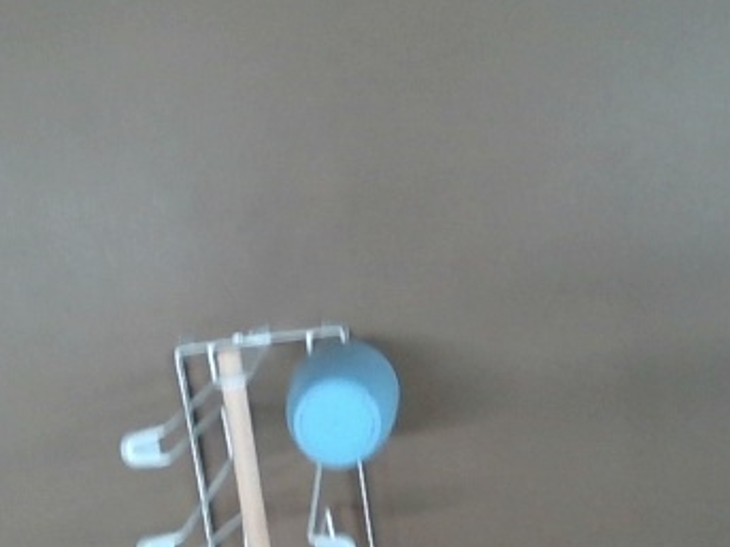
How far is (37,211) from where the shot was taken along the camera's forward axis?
632 mm

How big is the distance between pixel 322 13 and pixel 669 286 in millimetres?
332

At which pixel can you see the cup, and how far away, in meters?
(343, 396), 0.482 meters

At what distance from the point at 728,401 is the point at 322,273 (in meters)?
0.331

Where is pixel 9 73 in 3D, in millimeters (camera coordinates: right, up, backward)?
(-270, 151, -627)

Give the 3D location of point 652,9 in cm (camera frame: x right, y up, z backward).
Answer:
(20.8, 19.0, -63.5)

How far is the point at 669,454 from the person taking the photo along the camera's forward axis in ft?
2.133

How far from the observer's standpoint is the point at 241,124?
2.073 ft

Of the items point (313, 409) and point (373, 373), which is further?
point (373, 373)

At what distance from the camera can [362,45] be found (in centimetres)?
63.2

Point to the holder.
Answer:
(256,520)

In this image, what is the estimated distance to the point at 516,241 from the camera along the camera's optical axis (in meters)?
0.640

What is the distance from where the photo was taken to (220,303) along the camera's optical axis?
63.7 centimetres

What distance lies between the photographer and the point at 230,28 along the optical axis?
0.629 metres

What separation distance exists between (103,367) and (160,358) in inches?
1.84

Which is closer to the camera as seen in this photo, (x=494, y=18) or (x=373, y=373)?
(x=373, y=373)

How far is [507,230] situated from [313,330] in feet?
0.543

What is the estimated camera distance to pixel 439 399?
645mm

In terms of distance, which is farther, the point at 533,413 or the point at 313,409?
the point at 533,413
